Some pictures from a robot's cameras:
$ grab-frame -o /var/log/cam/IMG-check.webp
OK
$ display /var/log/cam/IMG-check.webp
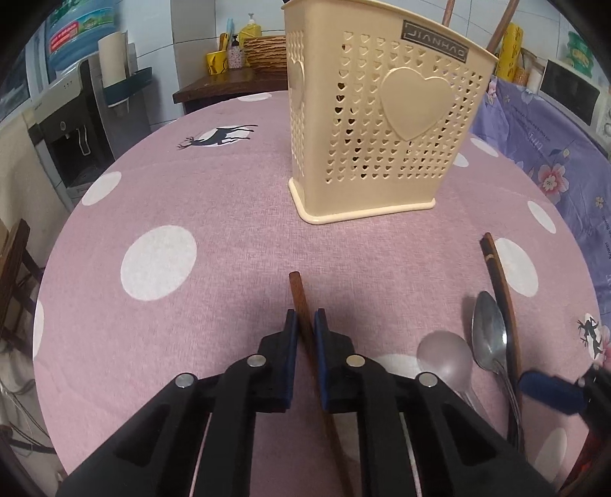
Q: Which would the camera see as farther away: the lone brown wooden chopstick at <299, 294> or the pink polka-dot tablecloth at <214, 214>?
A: pink polka-dot tablecloth
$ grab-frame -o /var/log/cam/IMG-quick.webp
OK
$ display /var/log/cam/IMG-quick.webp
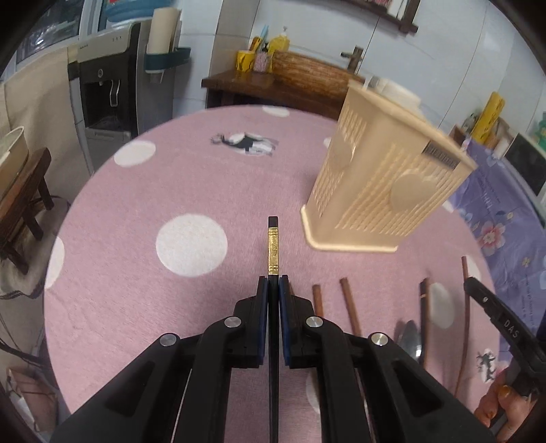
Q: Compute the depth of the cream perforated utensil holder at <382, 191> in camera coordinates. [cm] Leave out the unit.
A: 15.4
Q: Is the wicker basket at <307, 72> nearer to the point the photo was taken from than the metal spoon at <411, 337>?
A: no
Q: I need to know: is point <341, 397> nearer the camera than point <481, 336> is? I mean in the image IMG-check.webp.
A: yes
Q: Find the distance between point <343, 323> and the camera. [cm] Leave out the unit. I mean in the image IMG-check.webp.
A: 13.0
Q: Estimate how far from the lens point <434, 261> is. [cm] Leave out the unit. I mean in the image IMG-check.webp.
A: 15.8
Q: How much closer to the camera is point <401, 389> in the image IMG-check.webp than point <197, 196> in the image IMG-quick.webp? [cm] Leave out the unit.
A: 15.7
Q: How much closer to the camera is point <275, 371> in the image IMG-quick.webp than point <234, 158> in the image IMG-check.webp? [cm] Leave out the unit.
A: 13.3
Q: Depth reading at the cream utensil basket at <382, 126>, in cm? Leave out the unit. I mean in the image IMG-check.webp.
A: 11.9
